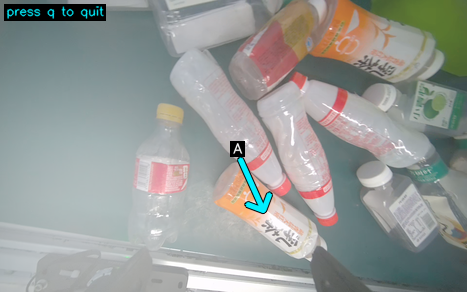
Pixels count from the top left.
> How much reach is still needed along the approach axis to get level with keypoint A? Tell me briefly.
Measured along the approach axis, the fingertips are short of keypoint A by 93 mm.
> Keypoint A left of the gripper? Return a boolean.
false
